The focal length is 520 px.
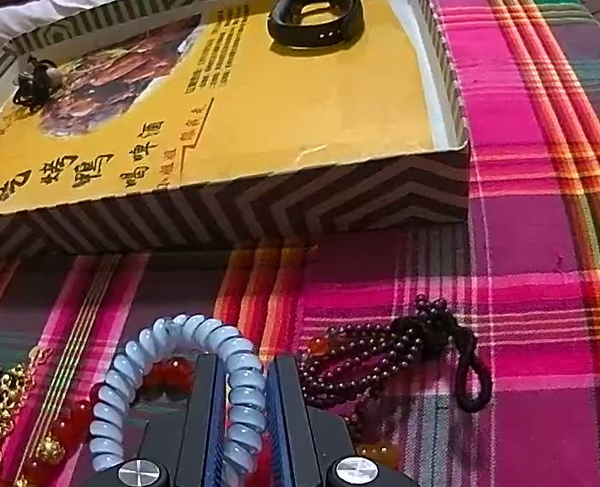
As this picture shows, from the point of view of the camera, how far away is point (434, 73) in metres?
0.234

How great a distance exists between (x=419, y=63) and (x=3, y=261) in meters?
0.234

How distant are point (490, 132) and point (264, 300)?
0.400 ft

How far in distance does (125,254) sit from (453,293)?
0.133 meters

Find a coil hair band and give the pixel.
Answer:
[177, 392]

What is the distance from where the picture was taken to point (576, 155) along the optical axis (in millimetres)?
193

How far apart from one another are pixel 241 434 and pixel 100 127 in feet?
0.745

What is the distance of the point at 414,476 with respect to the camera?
5.15 inches

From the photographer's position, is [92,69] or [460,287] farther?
[92,69]

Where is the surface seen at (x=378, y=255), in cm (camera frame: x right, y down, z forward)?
(2.8, 0.4, 18.4)

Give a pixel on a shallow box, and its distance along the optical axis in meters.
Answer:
(211, 215), 0.188 meters

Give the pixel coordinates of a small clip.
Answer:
(35, 84)

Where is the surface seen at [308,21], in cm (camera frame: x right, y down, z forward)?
(0.8, -14.1, 31.0)

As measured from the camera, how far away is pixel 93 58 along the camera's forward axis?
36.1 cm

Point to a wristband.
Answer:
[317, 14]

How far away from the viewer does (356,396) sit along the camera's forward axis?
0.146 m

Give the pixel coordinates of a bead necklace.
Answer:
(372, 363)

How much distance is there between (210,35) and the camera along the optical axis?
1.081ft

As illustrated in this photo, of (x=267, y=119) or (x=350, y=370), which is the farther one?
(x=267, y=119)

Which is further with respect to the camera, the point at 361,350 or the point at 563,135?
the point at 563,135

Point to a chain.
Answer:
(0, 435)

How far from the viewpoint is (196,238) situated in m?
0.199

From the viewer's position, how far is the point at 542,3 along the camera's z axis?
0.918ft
